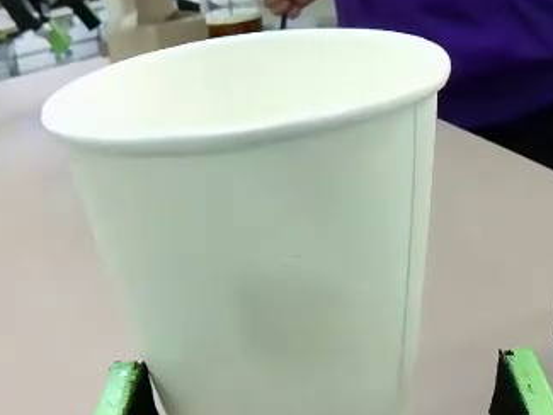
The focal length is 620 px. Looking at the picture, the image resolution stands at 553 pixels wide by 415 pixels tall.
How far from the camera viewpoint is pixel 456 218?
0.40 m

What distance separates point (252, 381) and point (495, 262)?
0.26 metres

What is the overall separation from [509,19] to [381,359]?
1.721ft

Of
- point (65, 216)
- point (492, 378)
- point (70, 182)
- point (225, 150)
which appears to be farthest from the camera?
point (70, 182)

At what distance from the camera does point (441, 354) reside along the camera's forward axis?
0.916 feet

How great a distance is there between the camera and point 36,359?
31.1cm

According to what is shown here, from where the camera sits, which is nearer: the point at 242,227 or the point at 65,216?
the point at 242,227

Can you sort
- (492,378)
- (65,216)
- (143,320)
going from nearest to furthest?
1. (143,320)
2. (492,378)
3. (65,216)

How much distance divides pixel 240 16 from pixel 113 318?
0.60m

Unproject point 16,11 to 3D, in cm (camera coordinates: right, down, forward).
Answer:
(-30.4, -22.9, 65.4)

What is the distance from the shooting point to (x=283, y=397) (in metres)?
0.12

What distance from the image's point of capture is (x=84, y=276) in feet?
1.26

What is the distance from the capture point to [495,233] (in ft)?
1.22

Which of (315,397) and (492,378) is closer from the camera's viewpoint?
(315,397)

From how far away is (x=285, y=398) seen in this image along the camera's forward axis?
12.3cm

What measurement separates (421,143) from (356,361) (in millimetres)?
46

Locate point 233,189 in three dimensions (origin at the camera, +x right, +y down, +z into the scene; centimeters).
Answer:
(-0.6, -0.3, 9.4)

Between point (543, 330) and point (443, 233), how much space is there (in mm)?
111

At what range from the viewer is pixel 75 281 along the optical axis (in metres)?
0.38

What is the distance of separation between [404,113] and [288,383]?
5.8cm

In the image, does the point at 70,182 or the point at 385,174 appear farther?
the point at 70,182

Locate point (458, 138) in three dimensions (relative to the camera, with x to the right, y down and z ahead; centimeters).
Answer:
(15.9, -6.0, 52.3)

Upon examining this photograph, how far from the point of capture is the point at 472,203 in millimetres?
413
